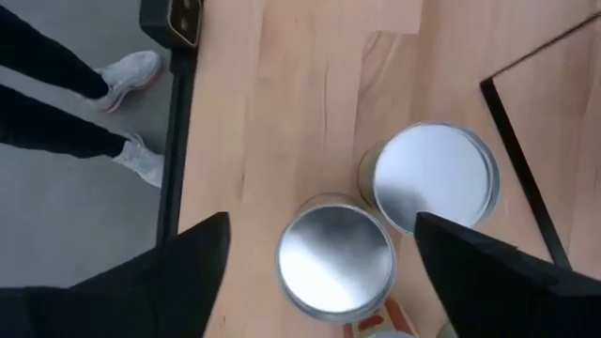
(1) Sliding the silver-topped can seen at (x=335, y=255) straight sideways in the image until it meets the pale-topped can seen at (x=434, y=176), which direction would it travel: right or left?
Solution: right
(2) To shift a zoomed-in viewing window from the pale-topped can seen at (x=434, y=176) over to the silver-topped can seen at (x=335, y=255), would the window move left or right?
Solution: left
